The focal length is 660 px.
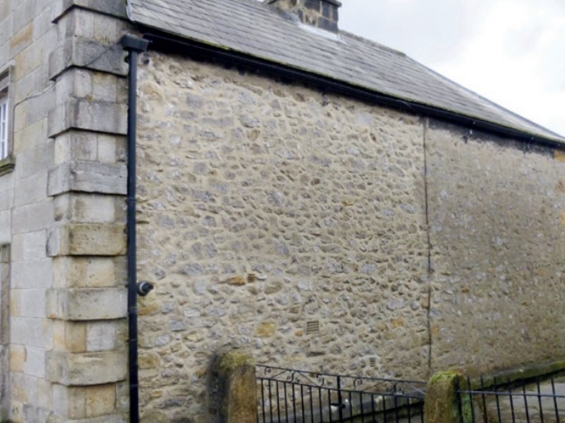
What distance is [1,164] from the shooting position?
323 inches

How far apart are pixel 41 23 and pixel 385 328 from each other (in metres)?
6.28

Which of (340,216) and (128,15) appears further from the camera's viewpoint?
(340,216)

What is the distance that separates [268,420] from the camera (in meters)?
8.19

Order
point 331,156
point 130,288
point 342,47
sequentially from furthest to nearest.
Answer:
point 342,47 > point 331,156 > point 130,288

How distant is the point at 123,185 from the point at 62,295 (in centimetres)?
131

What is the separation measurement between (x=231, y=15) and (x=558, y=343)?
29.6 feet

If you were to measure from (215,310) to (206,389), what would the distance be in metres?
0.92

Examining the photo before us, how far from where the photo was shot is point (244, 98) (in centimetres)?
856

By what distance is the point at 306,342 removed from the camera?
8.83m

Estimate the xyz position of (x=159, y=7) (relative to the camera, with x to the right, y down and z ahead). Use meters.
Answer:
(-1.61, -2.67, 8.63)

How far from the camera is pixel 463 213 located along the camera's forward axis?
11.5m

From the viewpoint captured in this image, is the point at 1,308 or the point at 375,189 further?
the point at 375,189

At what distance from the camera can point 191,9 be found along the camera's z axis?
953 cm

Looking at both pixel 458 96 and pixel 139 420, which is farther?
pixel 458 96

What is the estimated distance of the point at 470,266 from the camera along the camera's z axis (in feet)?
37.6

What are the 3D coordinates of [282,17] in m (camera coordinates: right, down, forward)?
(0.01, -3.58, 12.25)

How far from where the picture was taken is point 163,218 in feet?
24.6

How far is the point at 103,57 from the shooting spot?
7068mm

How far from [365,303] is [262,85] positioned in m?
3.49

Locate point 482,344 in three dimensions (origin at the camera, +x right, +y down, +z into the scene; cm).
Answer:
(348, 231, 1145)

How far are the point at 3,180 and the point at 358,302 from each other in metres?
5.11

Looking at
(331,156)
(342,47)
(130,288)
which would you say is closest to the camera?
(130,288)
